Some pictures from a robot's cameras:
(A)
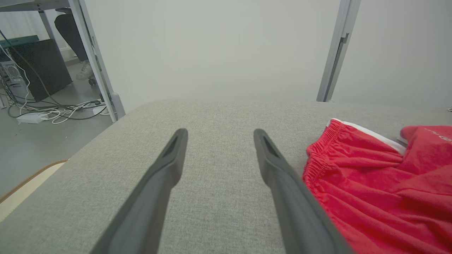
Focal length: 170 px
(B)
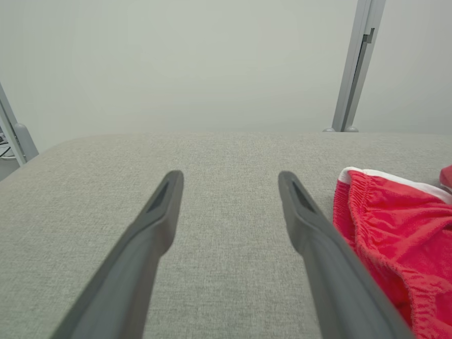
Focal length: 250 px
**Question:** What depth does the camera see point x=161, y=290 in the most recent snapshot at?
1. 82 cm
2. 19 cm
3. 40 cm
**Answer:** 2. 19 cm

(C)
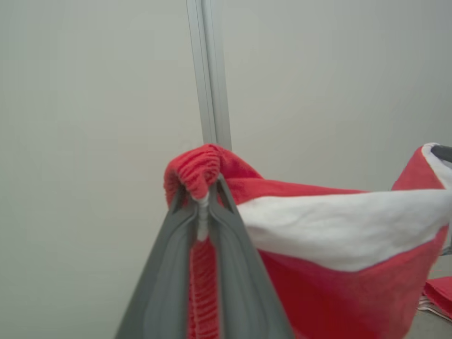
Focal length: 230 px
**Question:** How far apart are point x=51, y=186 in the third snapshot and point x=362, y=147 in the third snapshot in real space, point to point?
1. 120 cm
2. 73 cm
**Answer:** 2. 73 cm

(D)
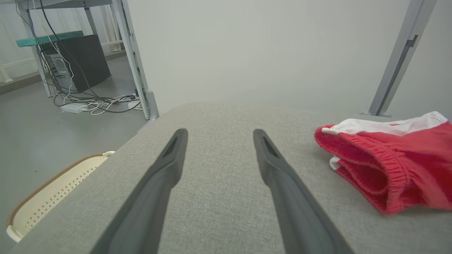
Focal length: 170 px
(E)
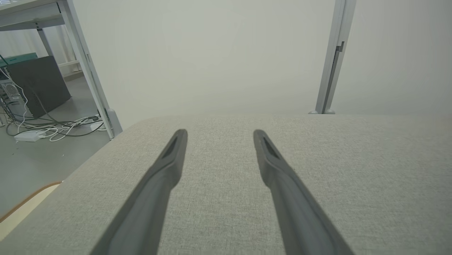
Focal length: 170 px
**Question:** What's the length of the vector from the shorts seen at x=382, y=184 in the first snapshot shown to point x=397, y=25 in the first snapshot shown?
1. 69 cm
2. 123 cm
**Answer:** 1. 69 cm

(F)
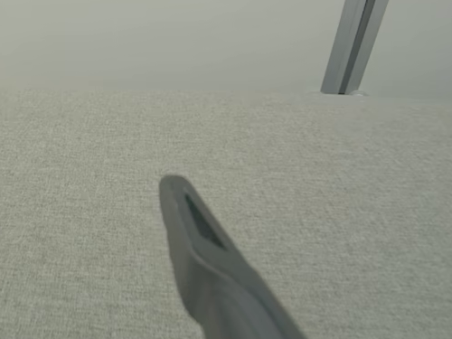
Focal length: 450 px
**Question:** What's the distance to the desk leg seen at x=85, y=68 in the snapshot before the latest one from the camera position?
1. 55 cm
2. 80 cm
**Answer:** 2. 80 cm

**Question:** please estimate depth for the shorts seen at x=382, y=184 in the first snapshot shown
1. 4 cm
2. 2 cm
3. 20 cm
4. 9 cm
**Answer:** 3. 20 cm

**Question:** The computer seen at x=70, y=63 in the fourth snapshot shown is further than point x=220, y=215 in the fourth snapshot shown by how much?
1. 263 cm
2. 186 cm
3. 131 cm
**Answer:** 3. 131 cm

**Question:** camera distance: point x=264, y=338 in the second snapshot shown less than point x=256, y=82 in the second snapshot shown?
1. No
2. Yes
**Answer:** 2. Yes

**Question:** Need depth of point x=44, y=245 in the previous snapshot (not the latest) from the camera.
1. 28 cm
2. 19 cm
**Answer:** 2. 19 cm

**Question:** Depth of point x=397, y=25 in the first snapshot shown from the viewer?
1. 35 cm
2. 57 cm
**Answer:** 2. 57 cm

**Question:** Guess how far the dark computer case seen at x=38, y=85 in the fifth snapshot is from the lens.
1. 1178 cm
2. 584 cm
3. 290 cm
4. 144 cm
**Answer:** 4. 144 cm

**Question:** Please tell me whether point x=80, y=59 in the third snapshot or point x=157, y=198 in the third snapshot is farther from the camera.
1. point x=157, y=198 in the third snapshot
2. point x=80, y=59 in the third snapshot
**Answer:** 1. point x=157, y=198 in the third snapshot

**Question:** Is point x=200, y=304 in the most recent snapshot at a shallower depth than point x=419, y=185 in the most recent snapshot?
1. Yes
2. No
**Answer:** 1. Yes

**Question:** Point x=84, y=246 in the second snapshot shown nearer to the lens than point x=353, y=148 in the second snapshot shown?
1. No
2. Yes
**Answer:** 2. Yes

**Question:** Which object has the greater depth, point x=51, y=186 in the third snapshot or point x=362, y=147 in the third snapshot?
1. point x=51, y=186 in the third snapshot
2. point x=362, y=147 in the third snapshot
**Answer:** 2. point x=362, y=147 in the third snapshot

